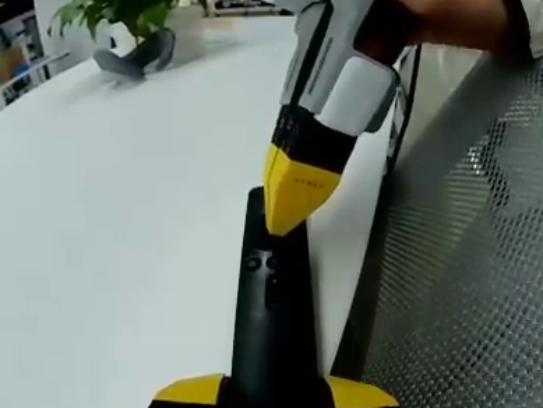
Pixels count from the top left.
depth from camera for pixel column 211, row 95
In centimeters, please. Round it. The depth is 39 cm.
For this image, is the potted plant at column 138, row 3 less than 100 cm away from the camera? yes
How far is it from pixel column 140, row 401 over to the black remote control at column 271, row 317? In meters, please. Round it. roughly 0.08 m
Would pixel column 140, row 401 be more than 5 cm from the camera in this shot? yes
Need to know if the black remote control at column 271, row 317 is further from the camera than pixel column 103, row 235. no
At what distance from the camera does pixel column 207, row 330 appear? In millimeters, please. I'd estimate 143 mm.
